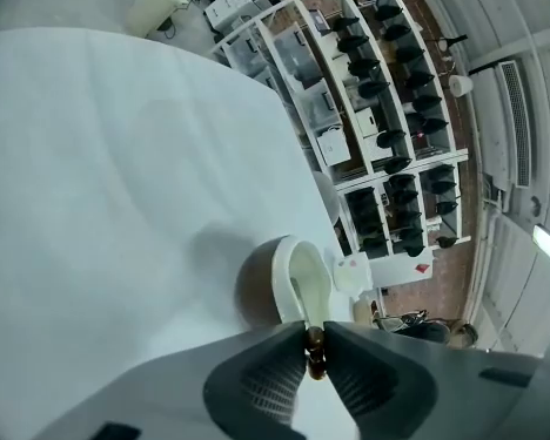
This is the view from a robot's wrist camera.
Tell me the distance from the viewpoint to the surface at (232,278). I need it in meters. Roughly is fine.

about 0.17 meters

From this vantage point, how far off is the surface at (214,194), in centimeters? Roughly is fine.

about 18 centimeters

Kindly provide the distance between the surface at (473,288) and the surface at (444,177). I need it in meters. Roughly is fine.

about 2.55 meters

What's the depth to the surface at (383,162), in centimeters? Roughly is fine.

about 157 centimeters

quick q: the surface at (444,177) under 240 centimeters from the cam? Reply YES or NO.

YES

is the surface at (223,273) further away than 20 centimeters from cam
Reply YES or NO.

NO

